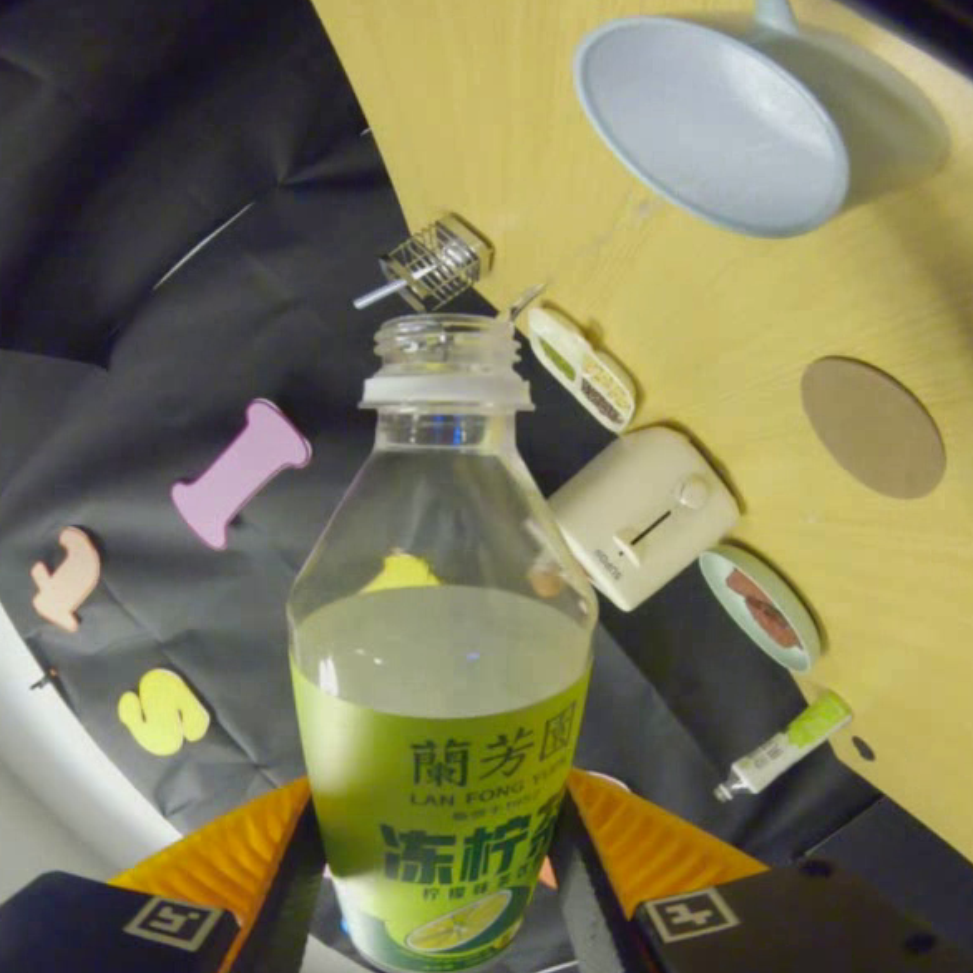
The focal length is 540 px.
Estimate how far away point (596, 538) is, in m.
0.47
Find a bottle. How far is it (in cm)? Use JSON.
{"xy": [437, 605], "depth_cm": 8.4}
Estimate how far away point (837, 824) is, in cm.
64.4
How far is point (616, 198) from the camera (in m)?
0.29
